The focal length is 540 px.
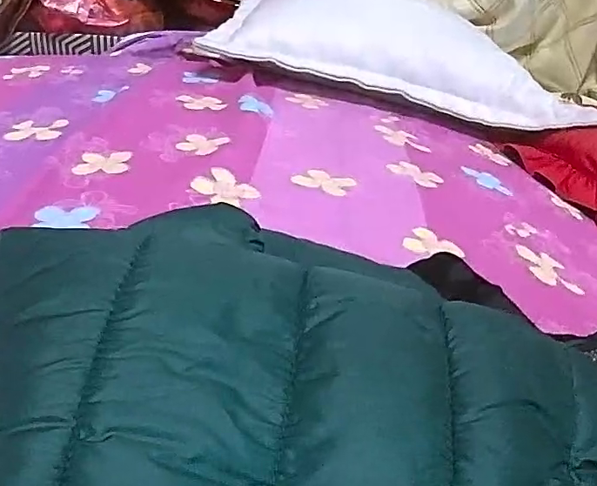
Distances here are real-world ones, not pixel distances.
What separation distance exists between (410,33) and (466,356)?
0.486 metres

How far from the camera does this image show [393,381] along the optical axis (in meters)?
0.138

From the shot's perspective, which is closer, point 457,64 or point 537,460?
point 537,460

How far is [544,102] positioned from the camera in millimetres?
527

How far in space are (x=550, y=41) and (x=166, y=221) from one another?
0.877m

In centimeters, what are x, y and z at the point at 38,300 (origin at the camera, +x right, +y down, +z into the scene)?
(-7.1, 1.4, 13.5)

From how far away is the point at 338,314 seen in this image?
152 mm

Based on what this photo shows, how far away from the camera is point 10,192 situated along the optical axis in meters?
0.285

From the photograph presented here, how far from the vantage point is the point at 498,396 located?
0.473ft

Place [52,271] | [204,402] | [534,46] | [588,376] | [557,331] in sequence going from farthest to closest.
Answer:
[534,46]
[557,331]
[588,376]
[52,271]
[204,402]

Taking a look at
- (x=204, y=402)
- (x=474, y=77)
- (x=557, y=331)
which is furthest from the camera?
(x=474, y=77)

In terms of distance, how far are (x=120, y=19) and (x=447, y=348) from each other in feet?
2.154

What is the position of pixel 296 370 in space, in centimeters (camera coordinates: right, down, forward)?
(0.0, 3.2, 13.5)

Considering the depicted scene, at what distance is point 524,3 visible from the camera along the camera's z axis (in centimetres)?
74.2

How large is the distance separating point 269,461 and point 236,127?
1.080ft

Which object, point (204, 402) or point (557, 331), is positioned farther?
point (557, 331)

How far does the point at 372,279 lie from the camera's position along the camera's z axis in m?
0.170

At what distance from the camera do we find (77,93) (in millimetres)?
438

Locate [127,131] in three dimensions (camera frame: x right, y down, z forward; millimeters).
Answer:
(-119, -85, 375)

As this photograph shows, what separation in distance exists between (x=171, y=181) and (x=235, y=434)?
0.756 feet

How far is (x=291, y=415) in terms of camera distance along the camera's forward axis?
124 millimetres

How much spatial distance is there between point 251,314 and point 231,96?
1.188 ft

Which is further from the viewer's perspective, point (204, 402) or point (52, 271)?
point (52, 271)
